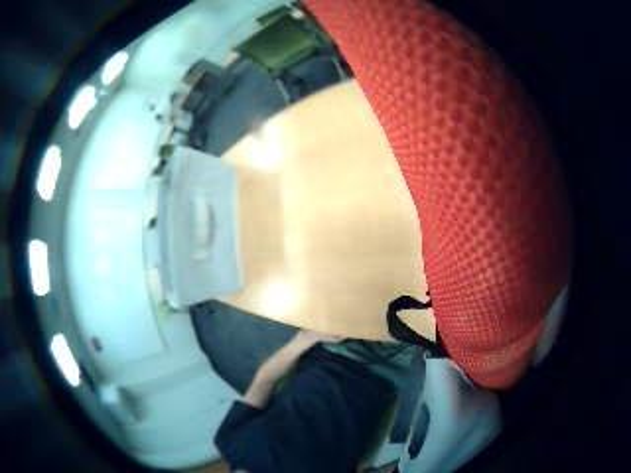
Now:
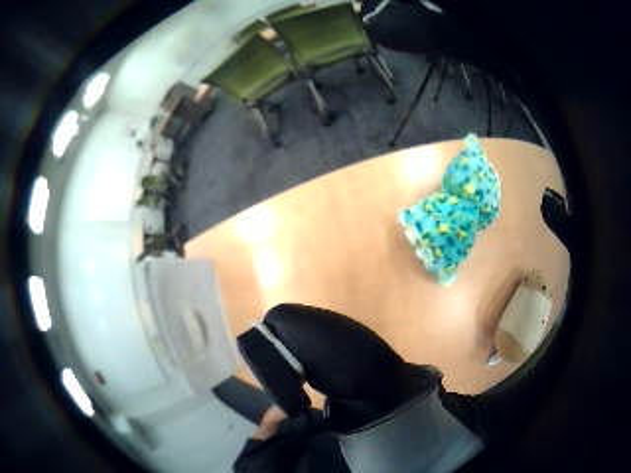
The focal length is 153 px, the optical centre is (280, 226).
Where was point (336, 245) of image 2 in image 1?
[357, 115]
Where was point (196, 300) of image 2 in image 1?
[211, 191]
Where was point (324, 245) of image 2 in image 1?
[347, 116]
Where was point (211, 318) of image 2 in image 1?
[223, 216]
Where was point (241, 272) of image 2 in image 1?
[264, 163]
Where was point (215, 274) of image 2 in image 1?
[235, 176]
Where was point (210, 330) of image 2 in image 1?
[218, 228]
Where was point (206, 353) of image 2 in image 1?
[208, 252]
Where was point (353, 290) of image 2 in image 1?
[378, 146]
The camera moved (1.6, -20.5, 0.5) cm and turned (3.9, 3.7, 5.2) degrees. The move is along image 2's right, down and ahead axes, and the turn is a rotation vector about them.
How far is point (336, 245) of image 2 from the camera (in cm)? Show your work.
Match in image 1: (357, 115)
Lens distortion: too large to triangulate
Depth by eye ≈ 21.0 cm
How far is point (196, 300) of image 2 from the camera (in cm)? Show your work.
Match in image 1: (211, 191)
Lens distortion: too large to triangulate
Depth by eye ≈ 29.0 cm
